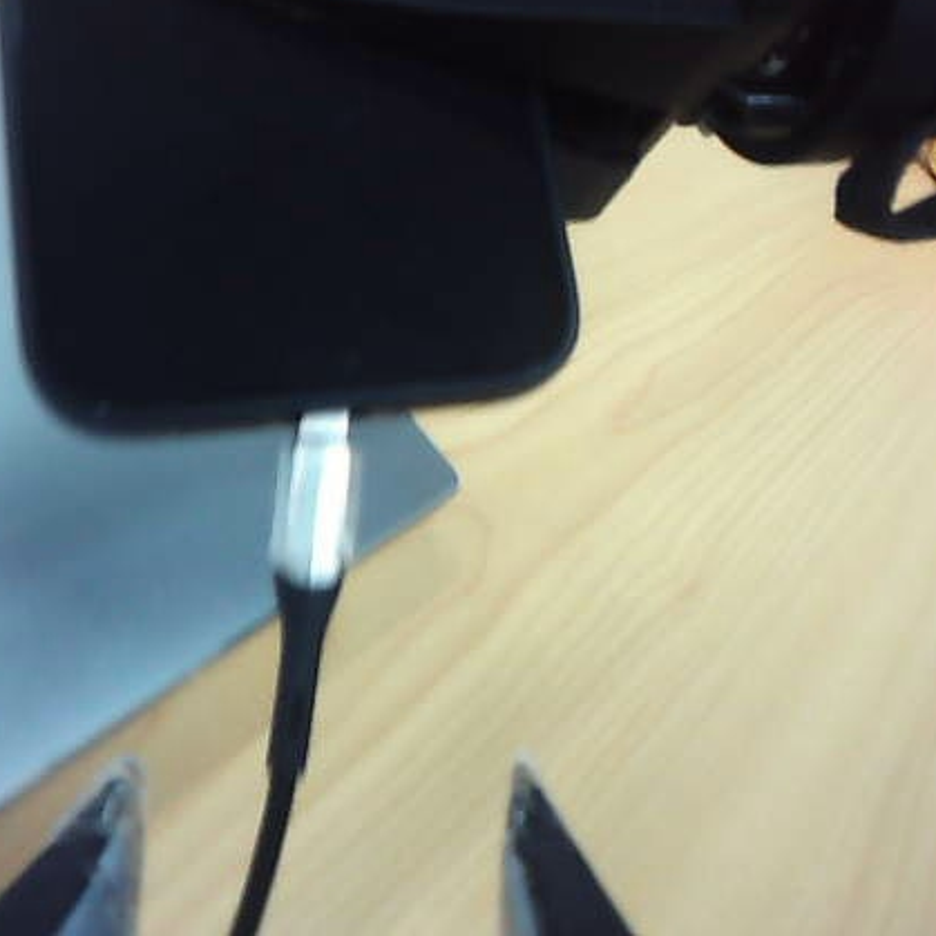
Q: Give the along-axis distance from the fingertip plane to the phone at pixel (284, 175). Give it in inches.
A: approx. 3.1 in
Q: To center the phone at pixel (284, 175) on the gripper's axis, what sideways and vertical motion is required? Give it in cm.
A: left: 1.0 cm and up: 3.7 cm
